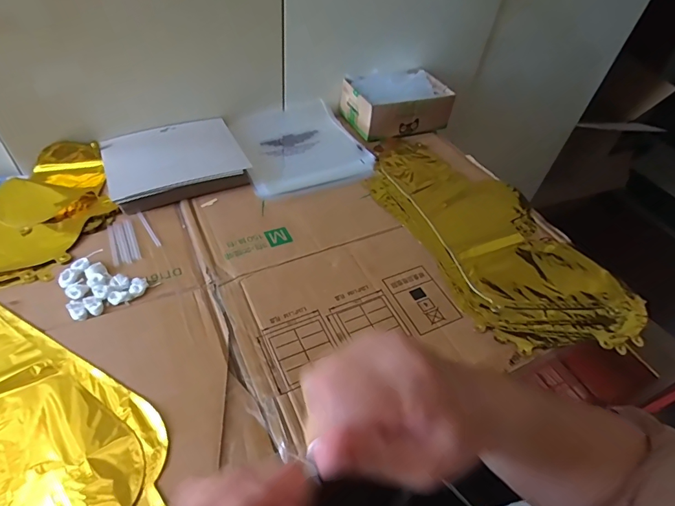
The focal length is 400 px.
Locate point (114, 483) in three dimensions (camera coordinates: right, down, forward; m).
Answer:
(-0.196, 0.203, 0.341)

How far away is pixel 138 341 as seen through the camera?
17.35 inches

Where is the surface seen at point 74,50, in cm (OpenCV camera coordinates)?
(-40.9, -31.5, 59.8)

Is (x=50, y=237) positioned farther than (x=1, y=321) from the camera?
Yes

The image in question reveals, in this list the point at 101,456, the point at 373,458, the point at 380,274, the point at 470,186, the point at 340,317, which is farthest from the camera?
the point at 470,186

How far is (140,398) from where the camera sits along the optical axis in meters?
0.397

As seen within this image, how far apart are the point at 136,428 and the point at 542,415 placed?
13.82 inches

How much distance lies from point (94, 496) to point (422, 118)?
75.3cm

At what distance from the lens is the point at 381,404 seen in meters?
0.173

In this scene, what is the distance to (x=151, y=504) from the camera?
1.109 ft

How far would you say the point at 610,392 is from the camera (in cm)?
93.0

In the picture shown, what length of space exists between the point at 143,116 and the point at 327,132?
1.110 feet

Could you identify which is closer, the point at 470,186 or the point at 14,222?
the point at 14,222

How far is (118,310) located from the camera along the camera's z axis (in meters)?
0.465

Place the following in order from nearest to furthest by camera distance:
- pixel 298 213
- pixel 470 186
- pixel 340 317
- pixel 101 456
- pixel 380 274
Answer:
pixel 101 456
pixel 340 317
pixel 380 274
pixel 298 213
pixel 470 186

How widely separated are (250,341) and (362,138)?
0.479 meters

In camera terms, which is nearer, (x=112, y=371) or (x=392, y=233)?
(x=112, y=371)

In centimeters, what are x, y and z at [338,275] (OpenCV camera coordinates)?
(0.0, 3.1, 53.7)

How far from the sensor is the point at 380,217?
0.620m

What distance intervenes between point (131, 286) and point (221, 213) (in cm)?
17.3

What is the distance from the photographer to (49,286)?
0.479 meters

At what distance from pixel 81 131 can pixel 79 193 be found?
0.426 feet

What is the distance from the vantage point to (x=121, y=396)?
1.295 ft
